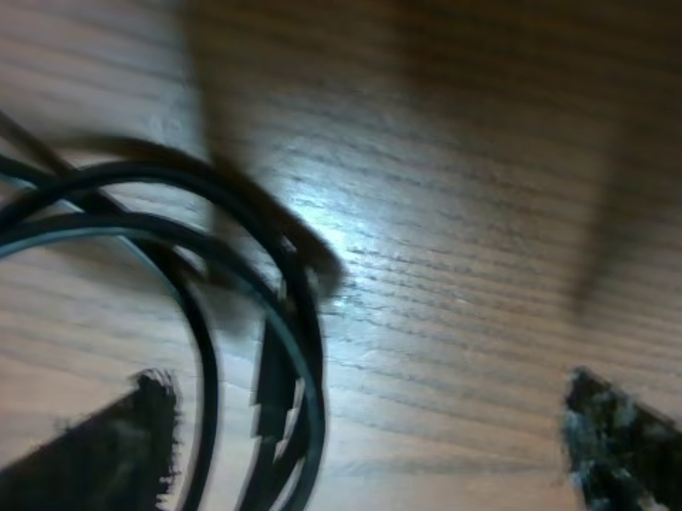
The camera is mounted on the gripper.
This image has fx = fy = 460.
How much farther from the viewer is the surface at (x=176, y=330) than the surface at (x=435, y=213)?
22 mm
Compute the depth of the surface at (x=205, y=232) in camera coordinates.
100 mm
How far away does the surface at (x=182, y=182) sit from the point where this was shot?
92 mm
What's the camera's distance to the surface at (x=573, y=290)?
102 mm
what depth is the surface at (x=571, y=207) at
91 mm
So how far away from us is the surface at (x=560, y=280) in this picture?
101 mm
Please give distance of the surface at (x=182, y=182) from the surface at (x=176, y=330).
42 mm
